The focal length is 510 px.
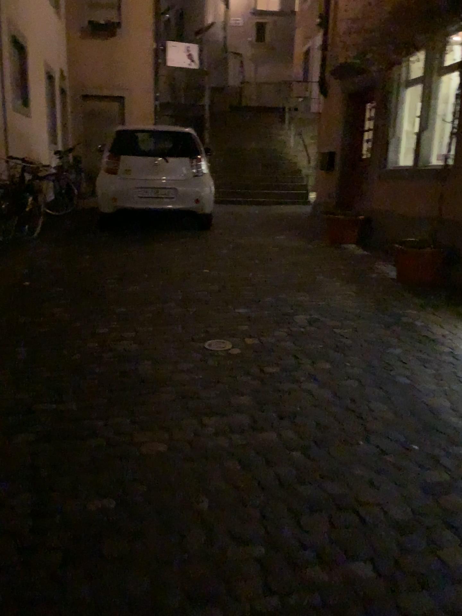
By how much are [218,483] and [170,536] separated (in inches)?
12.9

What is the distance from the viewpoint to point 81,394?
9.05 ft

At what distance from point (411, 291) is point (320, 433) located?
8.73 feet

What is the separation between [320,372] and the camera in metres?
3.02

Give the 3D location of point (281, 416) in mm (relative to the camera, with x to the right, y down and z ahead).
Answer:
(257, 575, 2553)

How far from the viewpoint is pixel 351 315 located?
3.98 metres

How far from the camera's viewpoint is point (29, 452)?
2.23 m

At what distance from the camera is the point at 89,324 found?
375cm

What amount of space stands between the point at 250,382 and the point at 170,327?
102cm

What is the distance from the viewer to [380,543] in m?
1.75

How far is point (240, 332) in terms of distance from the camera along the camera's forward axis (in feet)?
11.9

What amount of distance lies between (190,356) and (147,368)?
30cm

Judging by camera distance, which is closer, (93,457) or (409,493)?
(409,493)

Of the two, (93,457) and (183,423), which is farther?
(183,423)

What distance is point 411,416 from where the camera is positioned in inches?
100

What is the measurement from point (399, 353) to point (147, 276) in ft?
8.47

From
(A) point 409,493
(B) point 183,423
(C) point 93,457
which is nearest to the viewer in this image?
(A) point 409,493

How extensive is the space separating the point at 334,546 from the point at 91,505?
90cm

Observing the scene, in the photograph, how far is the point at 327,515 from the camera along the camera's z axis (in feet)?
6.21

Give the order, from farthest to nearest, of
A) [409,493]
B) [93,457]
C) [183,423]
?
1. [183,423]
2. [93,457]
3. [409,493]

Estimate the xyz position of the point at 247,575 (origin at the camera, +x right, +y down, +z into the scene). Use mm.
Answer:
(57, 871, 1624)

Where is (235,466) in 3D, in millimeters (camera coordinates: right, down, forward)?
(24, 700, 2160)
